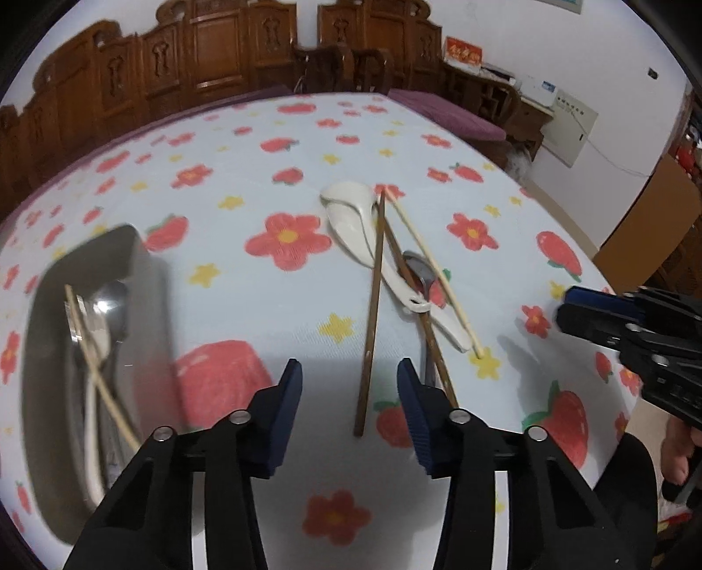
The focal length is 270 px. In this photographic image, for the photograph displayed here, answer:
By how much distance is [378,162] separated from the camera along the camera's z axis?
0.312m

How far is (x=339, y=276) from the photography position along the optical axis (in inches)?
7.95

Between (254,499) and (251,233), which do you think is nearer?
(254,499)

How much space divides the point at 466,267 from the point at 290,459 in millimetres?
202

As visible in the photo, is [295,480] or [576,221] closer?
[295,480]

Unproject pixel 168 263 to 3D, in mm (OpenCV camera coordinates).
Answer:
(-157, -30, 192)

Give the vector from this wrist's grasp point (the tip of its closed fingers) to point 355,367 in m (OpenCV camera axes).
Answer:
(0.003, 0.008, 0.033)

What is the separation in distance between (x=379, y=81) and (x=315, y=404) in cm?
83.8

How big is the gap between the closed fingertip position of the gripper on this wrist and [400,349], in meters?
0.054

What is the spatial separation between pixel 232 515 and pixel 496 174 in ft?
1.547

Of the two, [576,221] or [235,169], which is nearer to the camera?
[235,169]

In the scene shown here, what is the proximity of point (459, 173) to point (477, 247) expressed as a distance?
0.509ft

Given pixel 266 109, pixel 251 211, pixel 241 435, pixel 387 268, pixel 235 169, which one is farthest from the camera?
pixel 266 109

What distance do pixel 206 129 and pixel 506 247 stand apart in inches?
19.61

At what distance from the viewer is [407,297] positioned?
178 millimetres

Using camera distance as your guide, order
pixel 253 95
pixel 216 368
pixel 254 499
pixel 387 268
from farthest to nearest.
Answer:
pixel 253 95, pixel 387 268, pixel 216 368, pixel 254 499

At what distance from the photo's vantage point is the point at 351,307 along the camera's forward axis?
7.39 inches

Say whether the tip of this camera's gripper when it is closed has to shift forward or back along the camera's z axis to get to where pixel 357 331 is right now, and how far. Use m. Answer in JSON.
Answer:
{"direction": "forward", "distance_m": 0.047}

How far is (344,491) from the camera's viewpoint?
121 mm

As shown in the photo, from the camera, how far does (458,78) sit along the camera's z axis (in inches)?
37.66

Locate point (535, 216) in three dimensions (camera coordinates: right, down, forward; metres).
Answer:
(0.257, -0.114, 0.299)

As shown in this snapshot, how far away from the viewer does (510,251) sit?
0.806 feet

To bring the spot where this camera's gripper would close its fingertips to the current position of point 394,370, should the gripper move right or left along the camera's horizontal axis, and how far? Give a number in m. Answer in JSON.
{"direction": "right", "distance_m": 0.028}

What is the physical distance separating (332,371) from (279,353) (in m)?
0.035

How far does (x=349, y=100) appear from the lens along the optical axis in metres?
0.485

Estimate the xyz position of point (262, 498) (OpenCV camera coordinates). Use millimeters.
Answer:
(-49, 110, 112)

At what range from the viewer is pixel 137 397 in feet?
0.284
